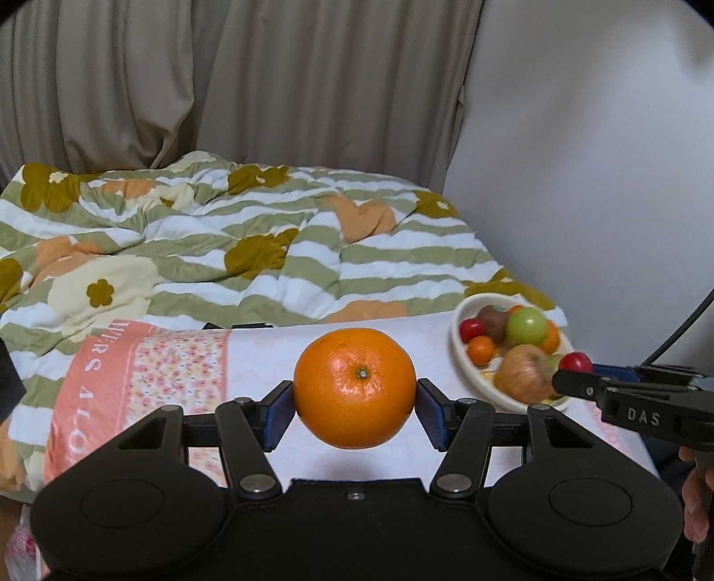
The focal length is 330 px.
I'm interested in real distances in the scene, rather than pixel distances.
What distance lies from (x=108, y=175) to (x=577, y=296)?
1648 millimetres

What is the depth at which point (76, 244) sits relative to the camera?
0.609m

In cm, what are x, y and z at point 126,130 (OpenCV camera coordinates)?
(-86.9, -68.3, 89.7)

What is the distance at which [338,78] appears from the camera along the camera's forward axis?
107.7 centimetres

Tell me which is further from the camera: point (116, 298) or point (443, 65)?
point (443, 65)

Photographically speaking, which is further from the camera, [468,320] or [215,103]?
[215,103]

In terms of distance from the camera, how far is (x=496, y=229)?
1.138 metres

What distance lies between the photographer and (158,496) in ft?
0.164

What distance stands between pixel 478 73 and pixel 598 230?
0.812m

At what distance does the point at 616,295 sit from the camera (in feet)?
2.279

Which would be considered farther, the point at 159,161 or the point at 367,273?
the point at 159,161

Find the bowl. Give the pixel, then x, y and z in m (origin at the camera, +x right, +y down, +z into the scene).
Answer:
[458,343], at (0.118, 0.036, 0.372)

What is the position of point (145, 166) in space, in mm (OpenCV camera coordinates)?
(-845, -580, 1043)

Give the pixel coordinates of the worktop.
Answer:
[259, 352]

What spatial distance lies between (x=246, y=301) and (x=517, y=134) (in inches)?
40.36

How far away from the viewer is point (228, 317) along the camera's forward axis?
0.598 metres

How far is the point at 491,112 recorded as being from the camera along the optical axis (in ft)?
3.365

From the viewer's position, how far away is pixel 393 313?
0.648 meters

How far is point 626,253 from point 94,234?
138.5 centimetres
